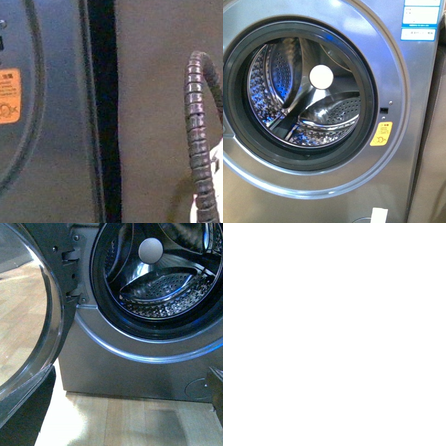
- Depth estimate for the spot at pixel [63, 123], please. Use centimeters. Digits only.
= 47.0
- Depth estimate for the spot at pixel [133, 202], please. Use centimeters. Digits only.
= 53.1
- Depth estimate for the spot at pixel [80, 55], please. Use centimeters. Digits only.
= 43.5
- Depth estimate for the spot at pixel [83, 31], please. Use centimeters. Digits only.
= 43.4
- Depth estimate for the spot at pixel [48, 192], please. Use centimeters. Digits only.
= 51.4
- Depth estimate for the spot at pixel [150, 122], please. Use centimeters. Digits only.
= 47.7
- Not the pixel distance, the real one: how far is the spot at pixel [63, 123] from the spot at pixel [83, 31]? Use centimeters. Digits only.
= 9.9
